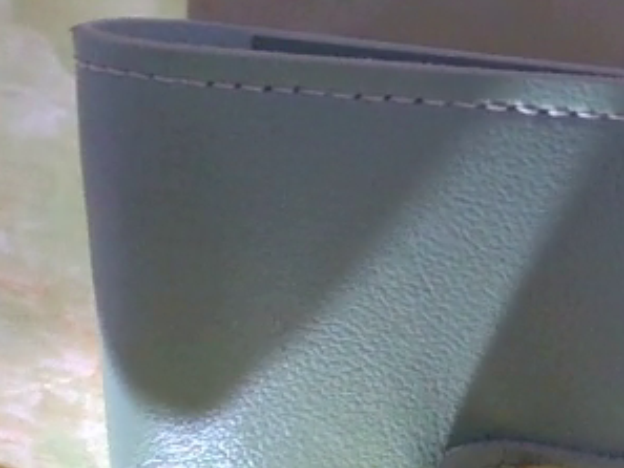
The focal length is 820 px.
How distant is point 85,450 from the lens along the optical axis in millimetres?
138

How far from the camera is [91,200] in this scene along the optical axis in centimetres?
10.0

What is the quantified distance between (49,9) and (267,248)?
0.048 m

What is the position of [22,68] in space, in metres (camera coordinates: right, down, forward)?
(-0.038, -0.022, 0.117)

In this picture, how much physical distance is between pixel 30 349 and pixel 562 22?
0.093 meters

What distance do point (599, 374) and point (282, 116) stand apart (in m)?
0.043

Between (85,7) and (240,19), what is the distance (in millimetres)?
21

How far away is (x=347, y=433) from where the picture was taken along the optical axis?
95 millimetres

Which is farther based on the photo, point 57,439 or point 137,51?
point 57,439

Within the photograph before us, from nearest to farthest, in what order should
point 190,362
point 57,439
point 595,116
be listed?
point 595,116 < point 190,362 < point 57,439

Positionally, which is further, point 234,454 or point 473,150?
point 234,454

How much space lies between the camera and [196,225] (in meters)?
0.092

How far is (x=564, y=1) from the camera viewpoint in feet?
0.287

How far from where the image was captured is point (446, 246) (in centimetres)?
8.4

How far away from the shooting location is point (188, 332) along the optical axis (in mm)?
97

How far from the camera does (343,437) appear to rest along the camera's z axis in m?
0.095

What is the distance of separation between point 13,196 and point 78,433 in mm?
39

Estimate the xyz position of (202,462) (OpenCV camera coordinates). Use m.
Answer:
(-0.013, 0.027, 0.102)

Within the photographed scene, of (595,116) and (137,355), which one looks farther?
(137,355)

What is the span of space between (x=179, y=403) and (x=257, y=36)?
0.044 meters

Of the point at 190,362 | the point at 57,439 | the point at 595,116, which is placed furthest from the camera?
the point at 57,439

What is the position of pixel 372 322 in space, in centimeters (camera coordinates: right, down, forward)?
(0.7, 0.9, 8.9)

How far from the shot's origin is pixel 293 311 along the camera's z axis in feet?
0.300
